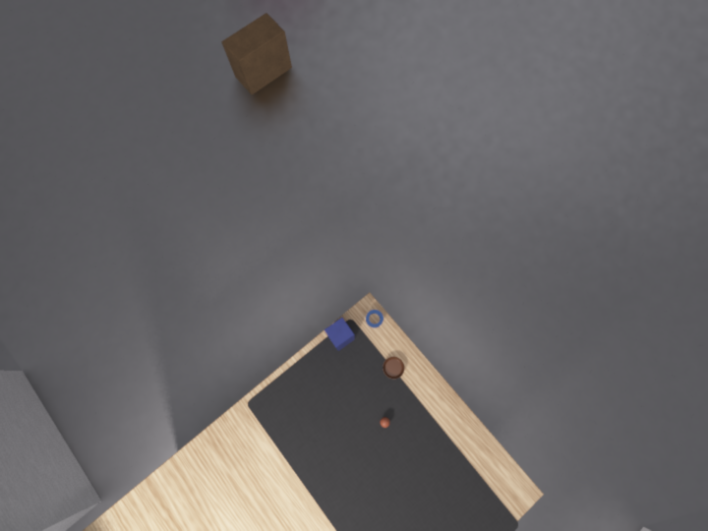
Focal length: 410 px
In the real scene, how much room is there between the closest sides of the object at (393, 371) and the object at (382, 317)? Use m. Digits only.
0.091

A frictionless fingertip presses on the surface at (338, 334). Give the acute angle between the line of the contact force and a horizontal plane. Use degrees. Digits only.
90

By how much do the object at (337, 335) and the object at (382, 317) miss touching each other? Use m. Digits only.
0.057

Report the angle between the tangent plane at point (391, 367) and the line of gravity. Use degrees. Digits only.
89

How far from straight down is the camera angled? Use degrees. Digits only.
15

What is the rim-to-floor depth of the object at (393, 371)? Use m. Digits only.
0.009

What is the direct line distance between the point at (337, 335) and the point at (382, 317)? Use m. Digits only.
0.198

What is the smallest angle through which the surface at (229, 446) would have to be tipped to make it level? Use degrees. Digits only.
0

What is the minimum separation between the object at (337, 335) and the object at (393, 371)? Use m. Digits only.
0.104

